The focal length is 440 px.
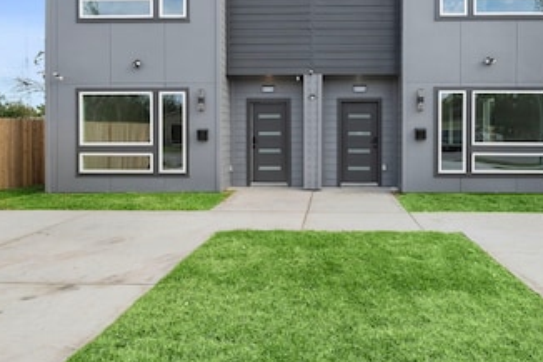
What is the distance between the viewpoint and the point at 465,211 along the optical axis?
7261 millimetres

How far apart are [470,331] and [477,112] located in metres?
6.94

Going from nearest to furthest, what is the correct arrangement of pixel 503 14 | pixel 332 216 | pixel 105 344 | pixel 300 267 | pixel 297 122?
pixel 105 344 → pixel 300 267 → pixel 332 216 → pixel 503 14 → pixel 297 122

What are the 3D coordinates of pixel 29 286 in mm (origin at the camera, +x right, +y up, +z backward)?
(-2053, -877, -4242)

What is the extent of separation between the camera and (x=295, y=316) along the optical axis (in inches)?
128

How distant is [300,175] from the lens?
1046 cm

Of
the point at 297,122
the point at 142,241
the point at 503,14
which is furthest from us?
the point at 297,122

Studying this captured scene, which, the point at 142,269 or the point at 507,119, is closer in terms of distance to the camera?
the point at 142,269

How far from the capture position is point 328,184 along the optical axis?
33.9 feet

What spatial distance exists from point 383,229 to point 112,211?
460 cm

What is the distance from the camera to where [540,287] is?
367 centimetres

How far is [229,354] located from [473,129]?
25.5 feet

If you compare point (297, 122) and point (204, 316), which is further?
point (297, 122)

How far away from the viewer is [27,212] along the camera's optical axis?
26.1 ft

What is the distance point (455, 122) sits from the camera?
8799 mm

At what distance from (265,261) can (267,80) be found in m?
6.47

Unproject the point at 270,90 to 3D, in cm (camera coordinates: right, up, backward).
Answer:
(2, 214, -1037)

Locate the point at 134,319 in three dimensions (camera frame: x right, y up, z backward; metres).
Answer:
(-0.92, -0.94, -3.33)

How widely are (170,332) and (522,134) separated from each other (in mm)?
8299

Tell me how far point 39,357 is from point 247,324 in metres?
1.21

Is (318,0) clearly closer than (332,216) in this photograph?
No

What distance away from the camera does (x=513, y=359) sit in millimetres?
2506

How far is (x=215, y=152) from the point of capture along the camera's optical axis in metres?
9.59
